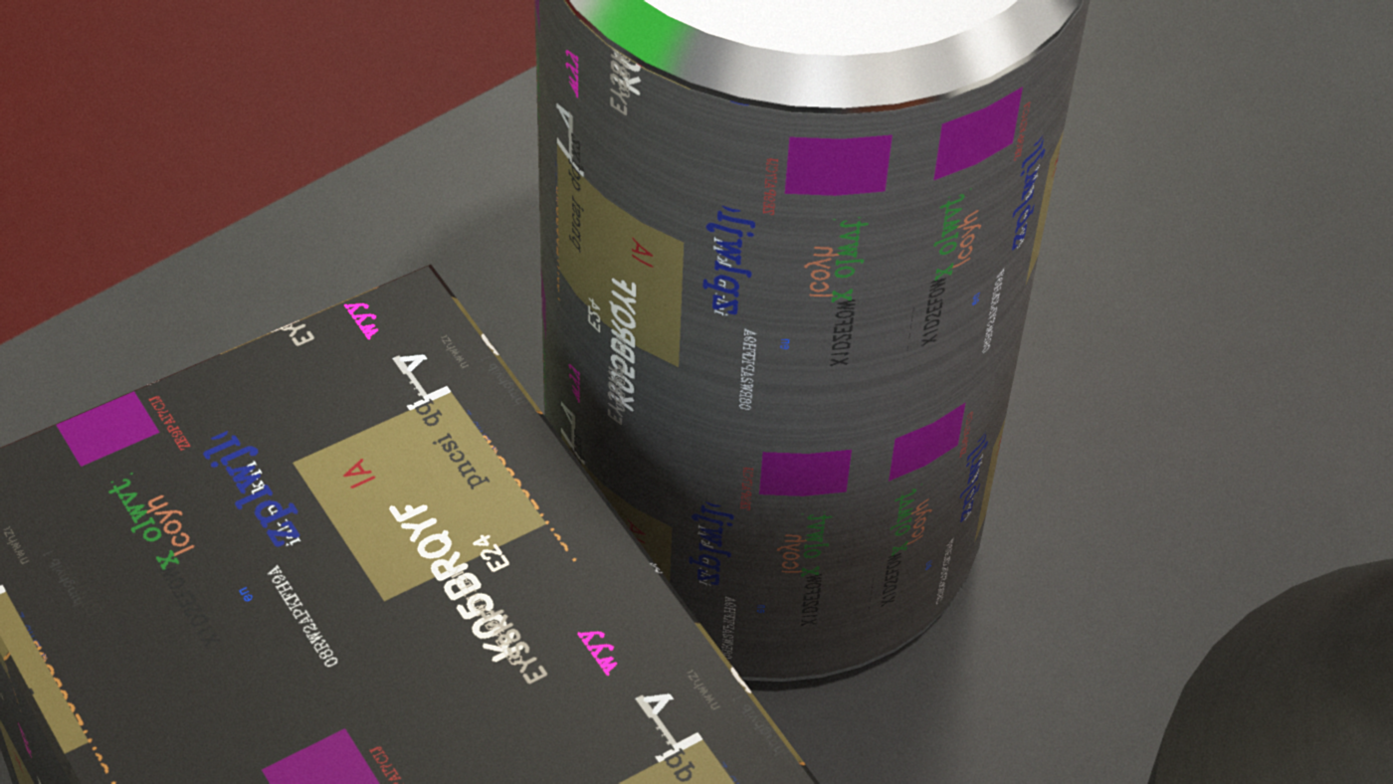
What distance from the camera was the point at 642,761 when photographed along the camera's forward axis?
0.270m

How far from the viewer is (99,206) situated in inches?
50.65

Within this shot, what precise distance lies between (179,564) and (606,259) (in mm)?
64

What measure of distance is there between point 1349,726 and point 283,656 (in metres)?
0.118

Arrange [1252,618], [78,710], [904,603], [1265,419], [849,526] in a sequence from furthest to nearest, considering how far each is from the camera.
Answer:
[1265,419]
[904,603]
[849,526]
[78,710]
[1252,618]

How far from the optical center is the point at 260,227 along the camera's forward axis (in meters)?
0.421

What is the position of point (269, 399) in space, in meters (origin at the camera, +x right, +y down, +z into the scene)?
(-0.051, 0.001, 0.299)

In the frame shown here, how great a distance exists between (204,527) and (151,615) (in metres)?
0.013

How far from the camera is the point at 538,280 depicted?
1.362 feet

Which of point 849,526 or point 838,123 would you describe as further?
point 849,526

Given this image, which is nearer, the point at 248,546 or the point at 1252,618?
the point at 1252,618

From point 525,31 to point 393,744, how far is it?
113.5cm

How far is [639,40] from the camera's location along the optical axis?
10.96 inches

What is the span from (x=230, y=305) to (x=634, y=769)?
0.543 ft

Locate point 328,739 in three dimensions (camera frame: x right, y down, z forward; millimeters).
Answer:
(-39, 37, 270)

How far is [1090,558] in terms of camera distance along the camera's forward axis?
383 millimetres

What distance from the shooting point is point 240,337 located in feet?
1.330

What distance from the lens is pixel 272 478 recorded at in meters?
0.292

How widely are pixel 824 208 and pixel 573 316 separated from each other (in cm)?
5.0

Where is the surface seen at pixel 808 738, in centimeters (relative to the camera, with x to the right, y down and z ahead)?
(1.6, 4.9, 36.1)

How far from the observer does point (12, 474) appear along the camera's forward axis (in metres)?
0.291

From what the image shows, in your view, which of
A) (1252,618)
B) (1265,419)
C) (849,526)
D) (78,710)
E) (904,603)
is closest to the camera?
(1252,618)

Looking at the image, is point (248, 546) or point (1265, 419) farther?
point (1265, 419)
